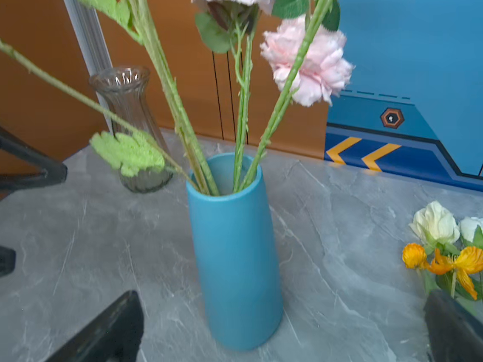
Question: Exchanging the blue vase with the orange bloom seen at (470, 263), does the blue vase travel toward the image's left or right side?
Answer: Right.

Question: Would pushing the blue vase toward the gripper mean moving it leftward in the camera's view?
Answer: No.

